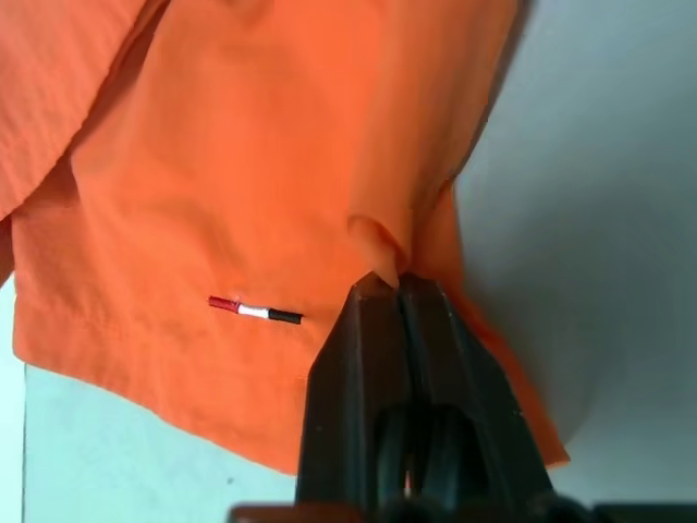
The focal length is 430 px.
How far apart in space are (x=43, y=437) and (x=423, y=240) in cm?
23.0

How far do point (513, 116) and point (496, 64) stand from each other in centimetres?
1.2

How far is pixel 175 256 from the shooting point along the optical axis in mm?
136

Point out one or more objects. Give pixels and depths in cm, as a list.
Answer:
- small striped tag (255, 312): 12.3 cm

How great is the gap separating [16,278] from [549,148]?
20.4 centimetres

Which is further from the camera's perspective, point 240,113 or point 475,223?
point 240,113

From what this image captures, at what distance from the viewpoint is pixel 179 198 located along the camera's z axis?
5.24 inches

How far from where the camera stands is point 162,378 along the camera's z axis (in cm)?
14.8

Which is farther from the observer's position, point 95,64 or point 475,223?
point 95,64

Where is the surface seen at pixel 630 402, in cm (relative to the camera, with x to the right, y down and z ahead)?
(5.8, 2.9, 8.5)

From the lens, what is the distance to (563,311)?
0.091 meters

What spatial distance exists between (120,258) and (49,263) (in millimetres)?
43

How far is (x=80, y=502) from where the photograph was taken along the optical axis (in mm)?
203

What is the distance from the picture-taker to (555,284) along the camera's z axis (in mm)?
92

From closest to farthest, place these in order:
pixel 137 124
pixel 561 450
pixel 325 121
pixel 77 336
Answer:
1. pixel 561 450
2. pixel 325 121
3. pixel 137 124
4. pixel 77 336

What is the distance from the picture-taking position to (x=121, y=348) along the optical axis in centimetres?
16.3

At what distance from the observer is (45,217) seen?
0.178 meters

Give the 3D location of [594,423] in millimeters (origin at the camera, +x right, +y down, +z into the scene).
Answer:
(52, 34, 88)
